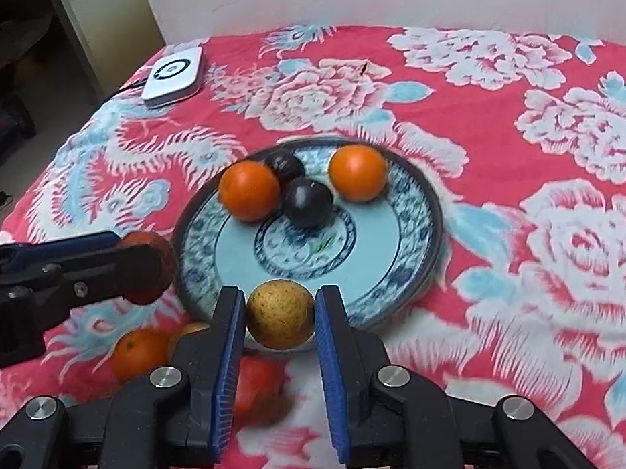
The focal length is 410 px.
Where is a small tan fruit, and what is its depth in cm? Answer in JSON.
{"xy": [279, 306], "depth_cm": 12.5}
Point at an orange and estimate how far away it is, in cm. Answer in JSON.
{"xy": [357, 167], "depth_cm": 21.9}
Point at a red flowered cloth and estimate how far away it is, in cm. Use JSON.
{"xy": [591, 288], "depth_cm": 15.7}
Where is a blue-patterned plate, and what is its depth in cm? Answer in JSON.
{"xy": [379, 249], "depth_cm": 20.6}
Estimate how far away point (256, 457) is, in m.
0.147
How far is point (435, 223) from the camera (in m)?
0.196
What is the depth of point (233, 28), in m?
0.457
